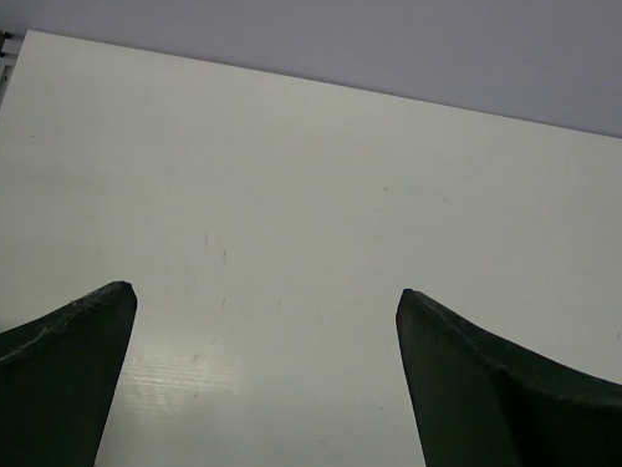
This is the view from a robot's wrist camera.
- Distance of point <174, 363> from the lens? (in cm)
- 51.3 cm
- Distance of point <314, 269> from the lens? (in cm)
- 57.9 cm
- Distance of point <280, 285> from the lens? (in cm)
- 56.4 cm
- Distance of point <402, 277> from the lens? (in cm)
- 59.9 cm
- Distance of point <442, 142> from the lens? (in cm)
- 67.0 cm
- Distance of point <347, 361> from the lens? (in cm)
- 55.3 cm
